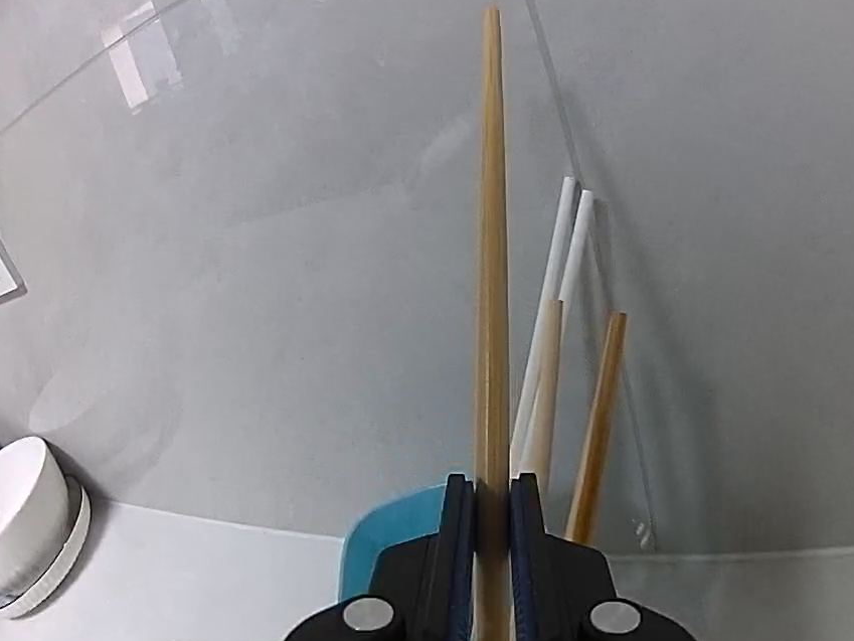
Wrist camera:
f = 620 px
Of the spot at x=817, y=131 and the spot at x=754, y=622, the spot at x=817, y=131 is higher.
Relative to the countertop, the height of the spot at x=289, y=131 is 26 centimeters.
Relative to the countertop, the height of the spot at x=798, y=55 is 25 centimeters.
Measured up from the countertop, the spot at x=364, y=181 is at 23 centimeters.
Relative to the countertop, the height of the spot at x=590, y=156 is 22 centimeters.
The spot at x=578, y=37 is 26 centimeters above the countertop.
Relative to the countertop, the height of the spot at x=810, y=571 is 0 centimeters.
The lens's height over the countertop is 30 centimeters.
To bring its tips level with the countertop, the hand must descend 20 centimeters.
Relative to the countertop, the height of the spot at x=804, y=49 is 25 centimeters.
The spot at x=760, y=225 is 19 centimeters above the countertop.
